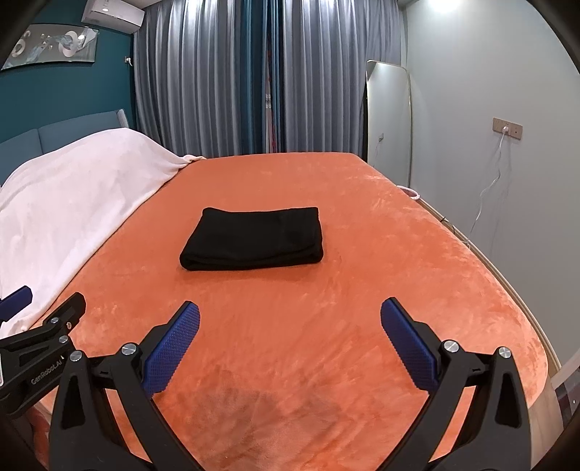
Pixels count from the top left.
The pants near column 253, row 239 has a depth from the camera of 48.7 centimeters.
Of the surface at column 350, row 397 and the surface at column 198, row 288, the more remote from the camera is the surface at column 198, row 288.
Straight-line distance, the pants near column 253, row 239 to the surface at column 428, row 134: 186.1 centimeters.
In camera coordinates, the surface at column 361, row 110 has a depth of 175.2 centimeters.
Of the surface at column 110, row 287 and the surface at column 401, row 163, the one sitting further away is the surface at column 401, row 163.
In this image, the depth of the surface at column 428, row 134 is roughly 150.9 centimeters.
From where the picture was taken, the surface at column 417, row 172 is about 180.4 centimeters away.
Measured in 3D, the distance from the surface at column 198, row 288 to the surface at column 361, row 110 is 203.8 centimeters.
